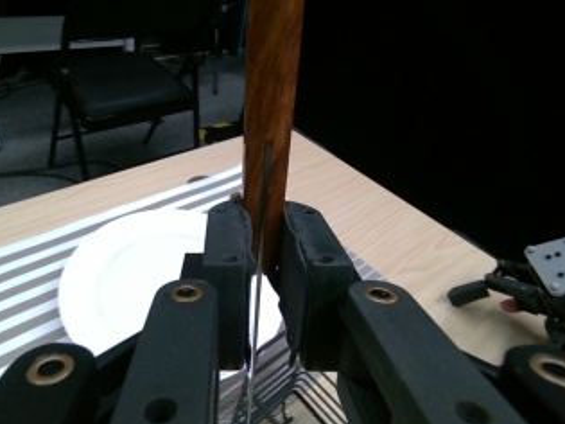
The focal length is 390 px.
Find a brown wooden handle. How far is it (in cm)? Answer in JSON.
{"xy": [271, 108], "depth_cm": 8.6}
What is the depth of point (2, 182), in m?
1.473
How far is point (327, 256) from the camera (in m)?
0.081
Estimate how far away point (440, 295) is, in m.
0.452
